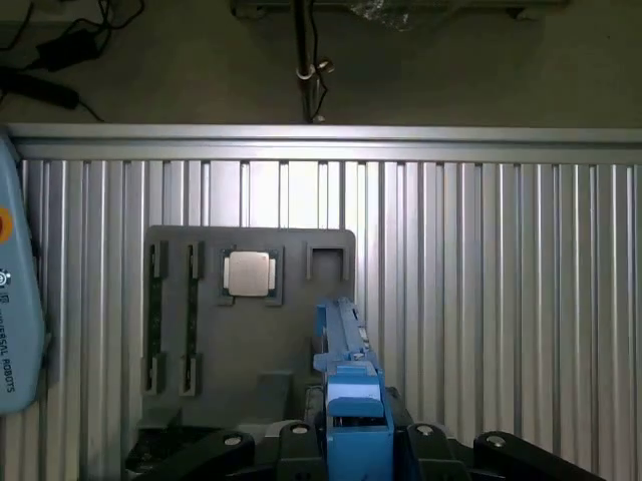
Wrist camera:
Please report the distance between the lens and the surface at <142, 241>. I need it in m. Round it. Looks like 0.39 m.
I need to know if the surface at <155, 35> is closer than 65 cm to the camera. no
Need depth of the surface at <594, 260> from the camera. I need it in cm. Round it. 40 cm.
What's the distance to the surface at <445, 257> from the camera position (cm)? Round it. About 40 cm from the camera.
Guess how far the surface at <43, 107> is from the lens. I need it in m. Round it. I'd estimate 1.22 m.
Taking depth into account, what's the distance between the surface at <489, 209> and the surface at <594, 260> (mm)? approx 122 mm
